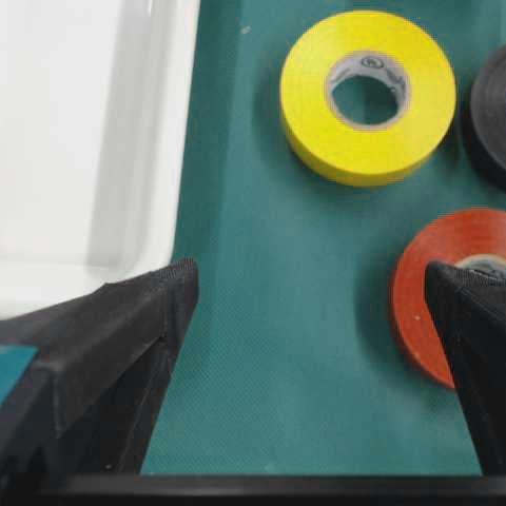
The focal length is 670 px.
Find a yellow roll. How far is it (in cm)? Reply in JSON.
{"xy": [381, 46], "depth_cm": 29.0}
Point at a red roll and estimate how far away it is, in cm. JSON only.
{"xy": [490, 241], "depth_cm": 27.1}
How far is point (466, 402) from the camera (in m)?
0.139
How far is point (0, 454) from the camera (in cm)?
8.6
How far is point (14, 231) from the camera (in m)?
0.278
